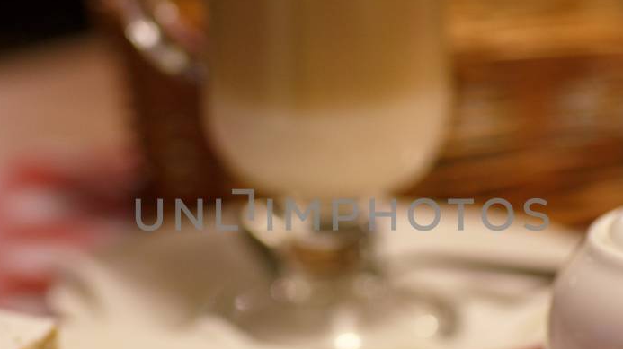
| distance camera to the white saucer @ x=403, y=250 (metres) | 0.759 |
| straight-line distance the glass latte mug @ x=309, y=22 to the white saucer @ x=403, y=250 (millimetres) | 87 |
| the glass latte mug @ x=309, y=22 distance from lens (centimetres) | 70.3 |
